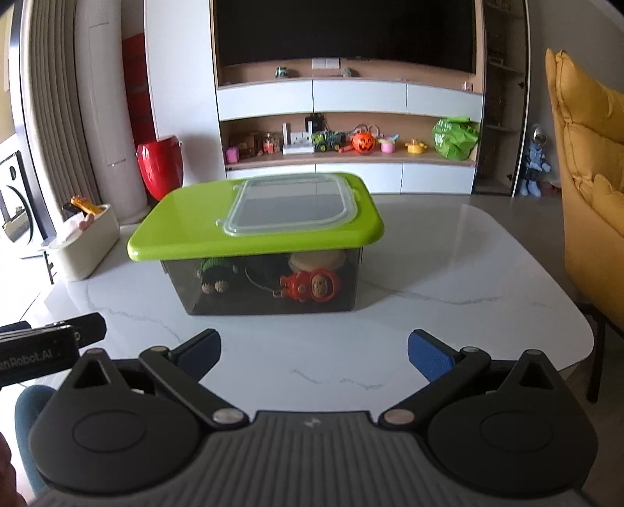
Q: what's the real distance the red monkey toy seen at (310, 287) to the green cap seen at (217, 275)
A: Close to 130 millimetres.
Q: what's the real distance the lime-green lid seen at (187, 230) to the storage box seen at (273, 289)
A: Close to 145 millimetres.
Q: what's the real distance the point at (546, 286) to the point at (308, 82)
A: Close to 1521 millimetres.
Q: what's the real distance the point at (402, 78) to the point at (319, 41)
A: Close to 574 millimetres.
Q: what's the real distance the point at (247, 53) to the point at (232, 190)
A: Close to 1432 millimetres.
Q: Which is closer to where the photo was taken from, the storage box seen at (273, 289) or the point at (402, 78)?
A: The storage box seen at (273, 289), by the look of it.
